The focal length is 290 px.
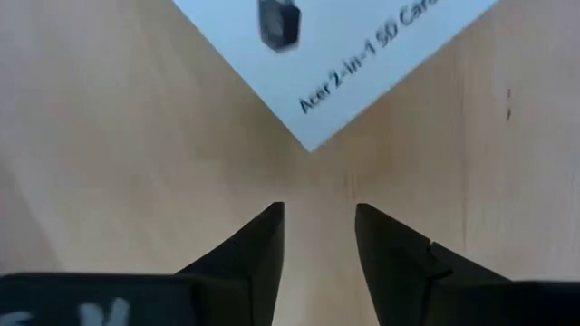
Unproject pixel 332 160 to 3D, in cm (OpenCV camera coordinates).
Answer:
(1.5, -0.2, 11.3)

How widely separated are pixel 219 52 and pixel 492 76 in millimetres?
95

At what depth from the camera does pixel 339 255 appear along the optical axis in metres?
0.13

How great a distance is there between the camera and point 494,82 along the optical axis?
0.329ft

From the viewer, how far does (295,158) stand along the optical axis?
4.51 inches

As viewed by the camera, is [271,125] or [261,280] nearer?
[261,280]

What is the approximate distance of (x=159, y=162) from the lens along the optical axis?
0.392ft

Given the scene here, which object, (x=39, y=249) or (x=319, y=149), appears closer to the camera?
(x=319, y=149)

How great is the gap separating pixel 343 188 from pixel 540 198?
75mm

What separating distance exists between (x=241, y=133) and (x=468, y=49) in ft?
0.28

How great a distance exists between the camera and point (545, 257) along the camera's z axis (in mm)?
119

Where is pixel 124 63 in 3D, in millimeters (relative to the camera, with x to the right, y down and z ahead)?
(-62, -38, 108)

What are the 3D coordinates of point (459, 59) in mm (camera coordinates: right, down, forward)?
(57, -36, 99)

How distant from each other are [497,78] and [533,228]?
6.3 centimetres

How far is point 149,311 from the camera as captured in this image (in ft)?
0.12

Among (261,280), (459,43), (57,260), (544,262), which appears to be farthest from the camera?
(57,260)

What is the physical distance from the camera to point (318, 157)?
113 millimetres

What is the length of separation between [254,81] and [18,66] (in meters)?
0.09

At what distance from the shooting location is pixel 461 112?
0.342ft

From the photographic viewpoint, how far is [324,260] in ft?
0.42

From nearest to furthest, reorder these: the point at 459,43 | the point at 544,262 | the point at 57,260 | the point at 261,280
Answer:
the point at 261,280 < the point at 459,43 < the point at 544,262 < the point at 57,260

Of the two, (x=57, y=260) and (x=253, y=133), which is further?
(x=57, y=260)

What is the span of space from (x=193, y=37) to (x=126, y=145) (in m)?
0.05
